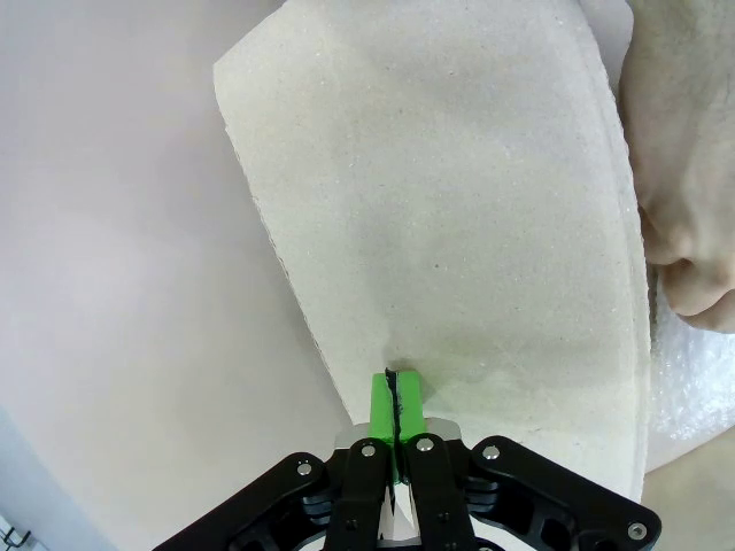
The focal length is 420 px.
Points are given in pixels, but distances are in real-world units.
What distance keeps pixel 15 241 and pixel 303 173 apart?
0.23m

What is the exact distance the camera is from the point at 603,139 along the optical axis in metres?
0.09

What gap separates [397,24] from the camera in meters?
0.10

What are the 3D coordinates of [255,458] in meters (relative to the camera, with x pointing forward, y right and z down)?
(0.256, -0.074, 0.120)

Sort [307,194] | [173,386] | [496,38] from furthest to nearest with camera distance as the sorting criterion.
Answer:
[173,386] → [307,194] → [496,38]

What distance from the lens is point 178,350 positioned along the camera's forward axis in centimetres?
23.0

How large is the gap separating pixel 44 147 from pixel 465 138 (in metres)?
0.24

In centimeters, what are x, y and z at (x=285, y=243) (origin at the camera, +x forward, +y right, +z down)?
(15.5, -3.0, -1.4)

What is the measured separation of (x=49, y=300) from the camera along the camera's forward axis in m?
0.23

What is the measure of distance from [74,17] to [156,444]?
0.29m

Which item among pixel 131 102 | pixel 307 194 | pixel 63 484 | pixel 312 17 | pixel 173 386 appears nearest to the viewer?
pixel 312 17

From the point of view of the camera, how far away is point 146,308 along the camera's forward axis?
222 millimetres

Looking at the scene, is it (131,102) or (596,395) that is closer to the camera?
(596,395)

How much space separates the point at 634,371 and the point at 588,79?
0.09 m

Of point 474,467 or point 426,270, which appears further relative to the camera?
point 426,270

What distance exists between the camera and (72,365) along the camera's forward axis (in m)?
0.24

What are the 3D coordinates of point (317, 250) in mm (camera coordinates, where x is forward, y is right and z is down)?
(148, -17, -11)

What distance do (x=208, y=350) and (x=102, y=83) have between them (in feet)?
0.55

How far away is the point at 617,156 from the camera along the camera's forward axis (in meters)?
0.09

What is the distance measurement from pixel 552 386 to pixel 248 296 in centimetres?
15.5

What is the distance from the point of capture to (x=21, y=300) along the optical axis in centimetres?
22.9

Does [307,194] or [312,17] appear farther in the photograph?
[307,194]

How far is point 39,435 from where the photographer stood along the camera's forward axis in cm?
28.0
